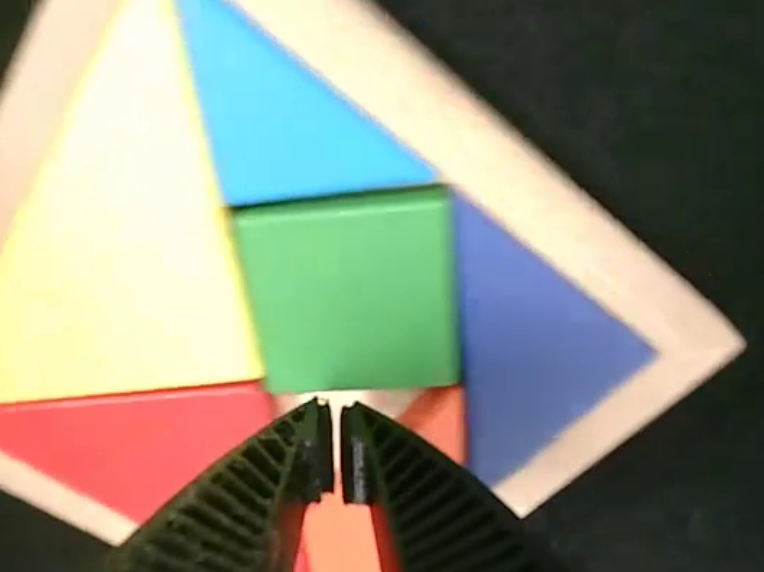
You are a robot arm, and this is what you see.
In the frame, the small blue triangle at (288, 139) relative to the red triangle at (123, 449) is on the right.
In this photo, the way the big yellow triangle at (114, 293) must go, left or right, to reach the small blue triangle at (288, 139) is right.
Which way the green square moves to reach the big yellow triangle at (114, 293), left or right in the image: left.
